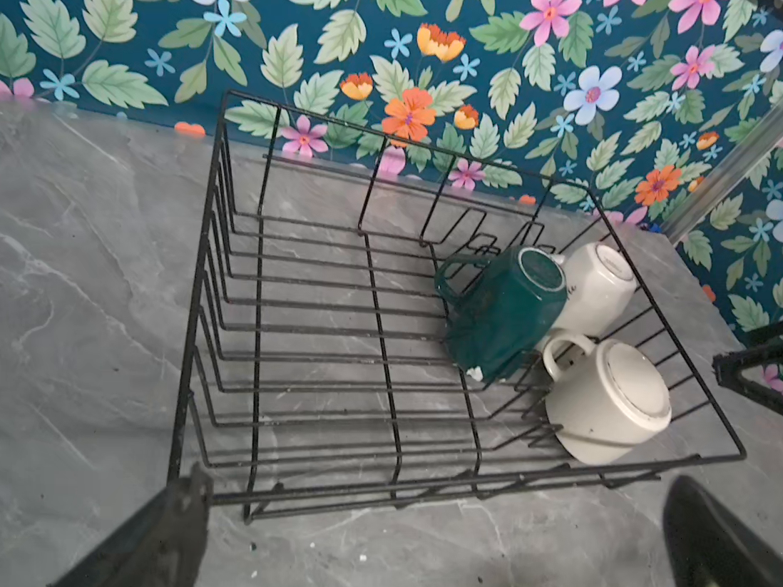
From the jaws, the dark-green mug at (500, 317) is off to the right as seen in the photo.
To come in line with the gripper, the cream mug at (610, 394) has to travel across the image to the left.
